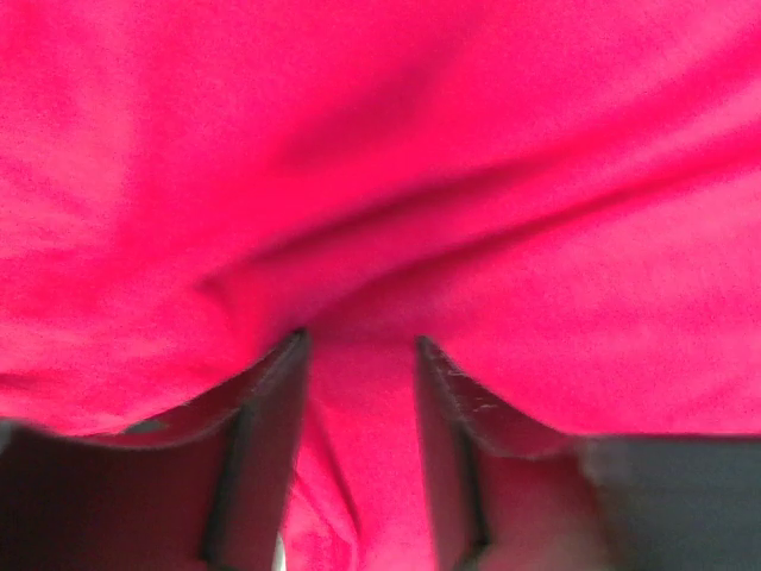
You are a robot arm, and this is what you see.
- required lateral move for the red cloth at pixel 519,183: Right
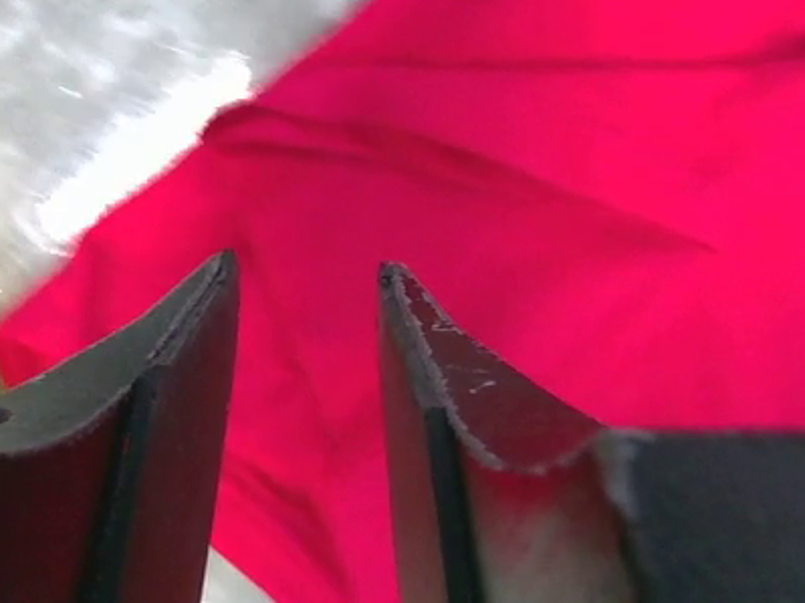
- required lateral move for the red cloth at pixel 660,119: Right
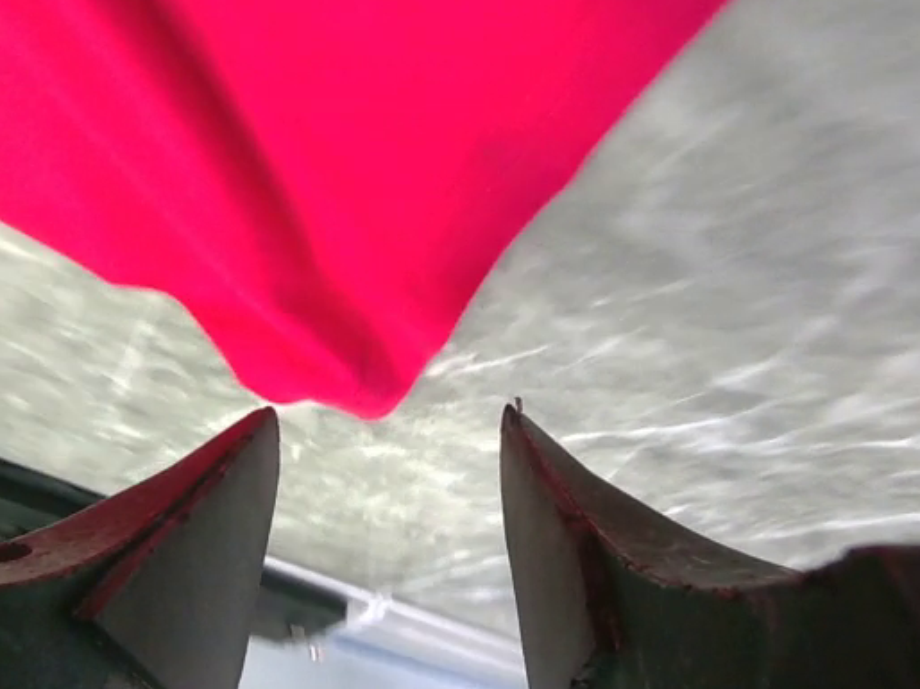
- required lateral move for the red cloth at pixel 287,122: Left
